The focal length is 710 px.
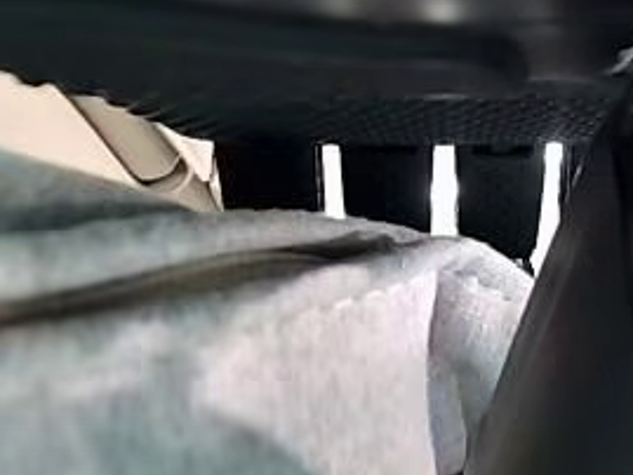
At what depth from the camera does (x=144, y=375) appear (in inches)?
3.90

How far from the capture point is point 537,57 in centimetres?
6.4

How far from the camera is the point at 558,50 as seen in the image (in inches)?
2.45

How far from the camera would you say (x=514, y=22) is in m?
0.06

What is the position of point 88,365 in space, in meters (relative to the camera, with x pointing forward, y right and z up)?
(0.096, -0.027, -0.016)

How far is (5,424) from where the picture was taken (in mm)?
94

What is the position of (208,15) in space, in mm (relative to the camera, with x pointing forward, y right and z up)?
(67, -9, 20)

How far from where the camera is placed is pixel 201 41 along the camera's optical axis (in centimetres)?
7.0

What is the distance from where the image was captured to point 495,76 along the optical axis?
0.07 m

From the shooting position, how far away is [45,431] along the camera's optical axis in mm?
96

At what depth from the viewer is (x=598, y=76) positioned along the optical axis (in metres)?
0.07
